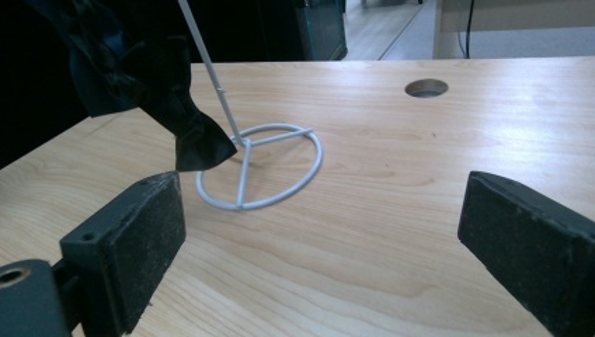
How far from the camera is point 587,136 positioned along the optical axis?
0.253 m

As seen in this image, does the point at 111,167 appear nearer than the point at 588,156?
No

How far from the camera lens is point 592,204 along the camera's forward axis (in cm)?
20.7

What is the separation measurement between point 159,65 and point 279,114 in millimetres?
213

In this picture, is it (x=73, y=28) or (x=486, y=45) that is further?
(x=486, y=45)

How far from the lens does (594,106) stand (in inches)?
11.02

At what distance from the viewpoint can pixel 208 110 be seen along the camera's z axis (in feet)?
1.504

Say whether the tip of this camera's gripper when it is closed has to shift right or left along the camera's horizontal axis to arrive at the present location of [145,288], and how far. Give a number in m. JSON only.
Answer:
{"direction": "left", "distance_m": 0.045}

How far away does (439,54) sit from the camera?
140.5 centimetres

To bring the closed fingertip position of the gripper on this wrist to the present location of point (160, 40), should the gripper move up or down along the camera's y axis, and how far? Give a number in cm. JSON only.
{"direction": "up", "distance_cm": 8.7}

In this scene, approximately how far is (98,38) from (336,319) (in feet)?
0.730

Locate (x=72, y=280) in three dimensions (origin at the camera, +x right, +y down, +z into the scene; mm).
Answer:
(-43, 22, 58)

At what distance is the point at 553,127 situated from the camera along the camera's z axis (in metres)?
0.270

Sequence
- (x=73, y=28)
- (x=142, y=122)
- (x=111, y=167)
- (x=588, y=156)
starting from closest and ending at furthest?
(x=73, y=28)
(x=588, y=156)
(x=111, y=167)
(x=142, y=122)

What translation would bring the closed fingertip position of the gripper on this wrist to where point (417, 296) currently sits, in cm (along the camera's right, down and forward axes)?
(6.5, 7.2, 7.4)

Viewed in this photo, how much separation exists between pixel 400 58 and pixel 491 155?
1944 millimetres

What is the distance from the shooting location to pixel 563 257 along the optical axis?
0.201 ft

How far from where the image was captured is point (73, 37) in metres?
0.181

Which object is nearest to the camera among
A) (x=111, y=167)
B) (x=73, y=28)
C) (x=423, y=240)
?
(x=73, y=28)

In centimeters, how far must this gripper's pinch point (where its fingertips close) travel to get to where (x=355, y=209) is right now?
14.4

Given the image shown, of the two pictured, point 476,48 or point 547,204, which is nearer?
point 547,204

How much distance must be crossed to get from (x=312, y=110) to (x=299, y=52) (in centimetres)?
126.9

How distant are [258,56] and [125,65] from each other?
131.8 centimetres

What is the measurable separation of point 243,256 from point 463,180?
18.7 centimetres

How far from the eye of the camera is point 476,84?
35.1 cm

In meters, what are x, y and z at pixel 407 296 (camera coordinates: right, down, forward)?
(0.068, 0.079, 0.187)

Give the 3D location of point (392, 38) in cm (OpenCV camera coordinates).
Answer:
(71.2, -96.7, 226.9)
